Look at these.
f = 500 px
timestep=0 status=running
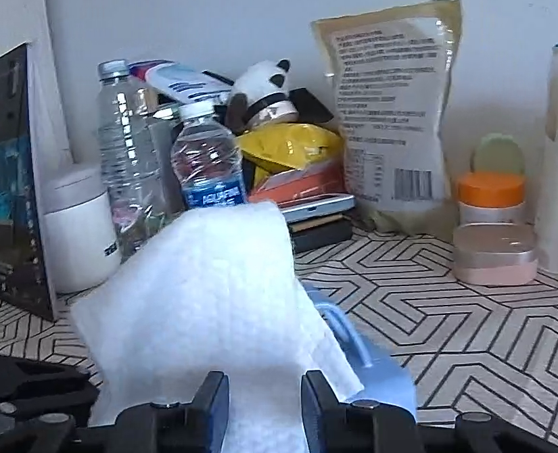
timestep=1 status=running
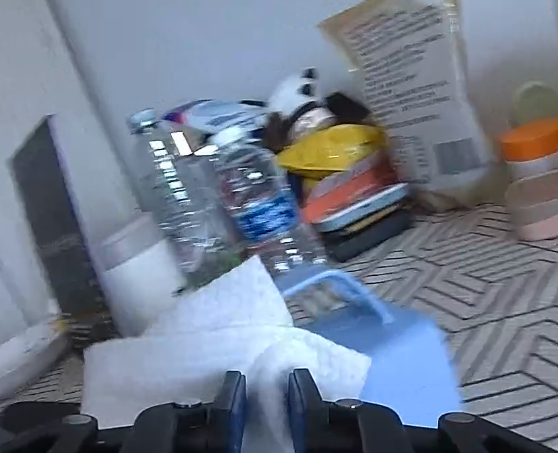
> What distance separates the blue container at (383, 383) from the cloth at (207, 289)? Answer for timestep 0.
8.4 centimeters
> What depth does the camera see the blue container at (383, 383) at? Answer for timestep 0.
18.2 centimeters
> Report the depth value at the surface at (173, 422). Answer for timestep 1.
8.2 centimeters
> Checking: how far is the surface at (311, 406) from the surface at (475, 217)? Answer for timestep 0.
36.5 centimeters
